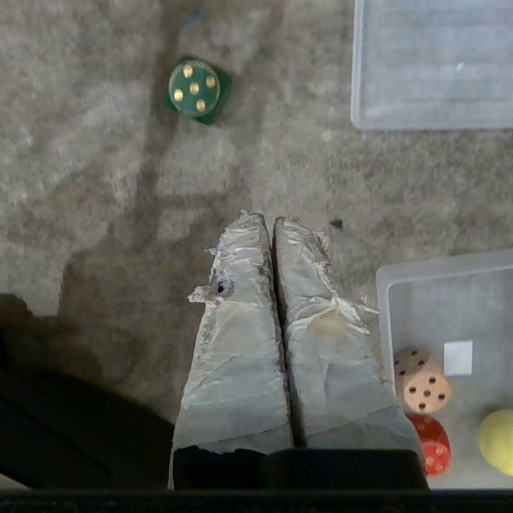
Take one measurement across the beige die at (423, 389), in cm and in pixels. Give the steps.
Real span ≈ 6.7 cm
Edge pixels: (406, 350), (434, 412)
Apparent span = √((434 − 406)² + (412 − 350)²) = 68 px
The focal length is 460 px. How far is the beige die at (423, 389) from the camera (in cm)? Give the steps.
Depth = focal length × real span / apparent span = 460 × 6.7 / 68 = 45.3 cm
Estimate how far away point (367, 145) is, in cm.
45.3
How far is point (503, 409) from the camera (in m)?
0.518
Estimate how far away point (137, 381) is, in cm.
53.9
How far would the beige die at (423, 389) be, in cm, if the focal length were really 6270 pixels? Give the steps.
Depth = focal length × real span / apparent span = 6270 × 6.7 / 68 = 617.8 cm
